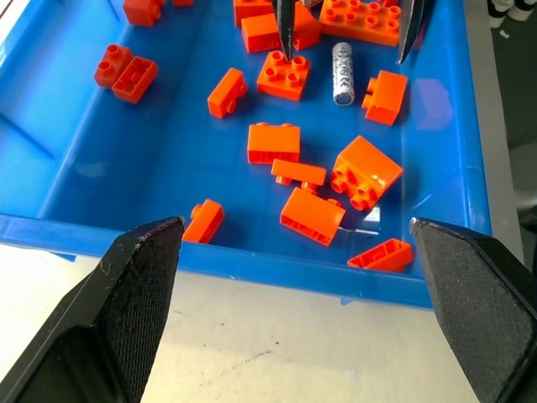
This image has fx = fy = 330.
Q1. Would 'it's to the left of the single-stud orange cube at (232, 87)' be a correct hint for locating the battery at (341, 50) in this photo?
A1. no

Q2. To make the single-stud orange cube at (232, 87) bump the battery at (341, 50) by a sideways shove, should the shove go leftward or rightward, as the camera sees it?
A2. rightward

